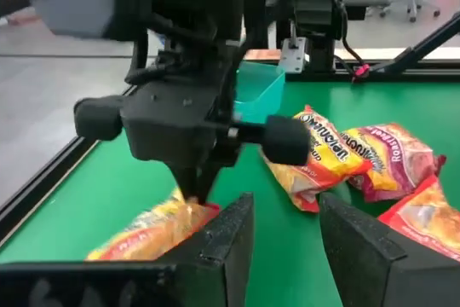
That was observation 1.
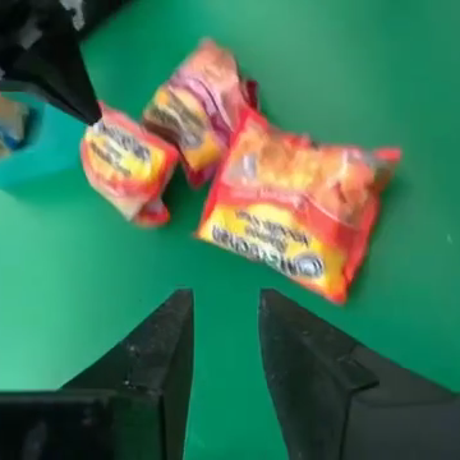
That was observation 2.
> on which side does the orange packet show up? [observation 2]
Left
